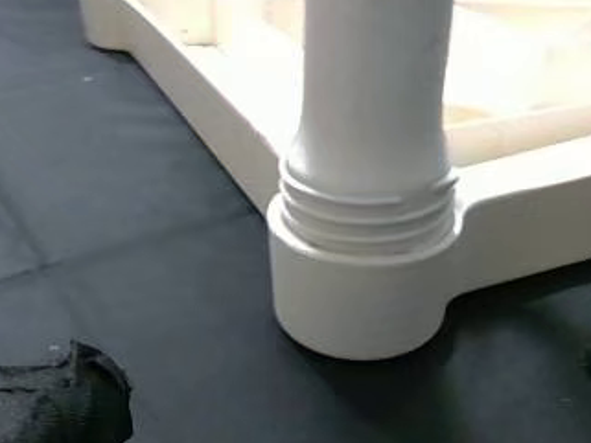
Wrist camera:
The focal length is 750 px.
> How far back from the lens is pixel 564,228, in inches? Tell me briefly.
Pixel 564,228 is at a depth of 8.8 inches.
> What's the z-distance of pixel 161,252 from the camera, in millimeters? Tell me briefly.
The z-distance from the camera to pixel 161,252 is 251 millimeters.
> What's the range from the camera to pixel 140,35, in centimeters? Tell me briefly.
The depth of pixel 140,35 is 39.4 centimeters.
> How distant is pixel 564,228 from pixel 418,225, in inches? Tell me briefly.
The Euclidean distance from pixel 418,225 to pixel 564,228 measures 2.5 inches.
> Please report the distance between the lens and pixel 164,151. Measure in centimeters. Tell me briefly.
From the lens, pixel 164,151 is about 32.0 centimeters away.
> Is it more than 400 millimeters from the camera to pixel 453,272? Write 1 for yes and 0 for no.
0
